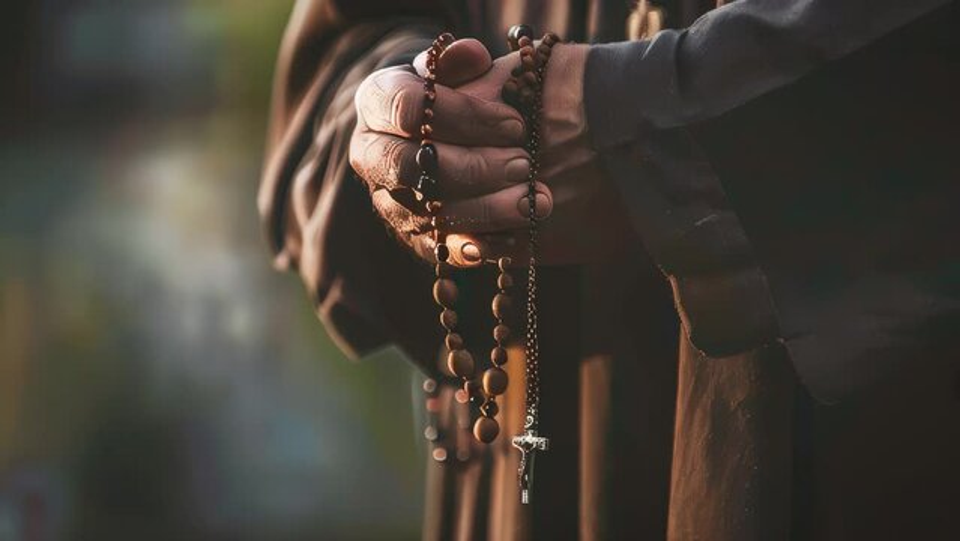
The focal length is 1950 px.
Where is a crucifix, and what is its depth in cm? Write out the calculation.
Pixel: (528, 460)
Endpoints: (523, 502), (531, 430)
Span in the image = √((531 − 523)² + (502 − 430)²) = 72 px
Real span ≈ 2.5 cm
Distance = focal length × real span / span in the image = 1950 × 2.5 / 72 = 67.7 cm
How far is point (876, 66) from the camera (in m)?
0.63
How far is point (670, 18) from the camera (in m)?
0.71
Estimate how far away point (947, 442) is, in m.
0.66
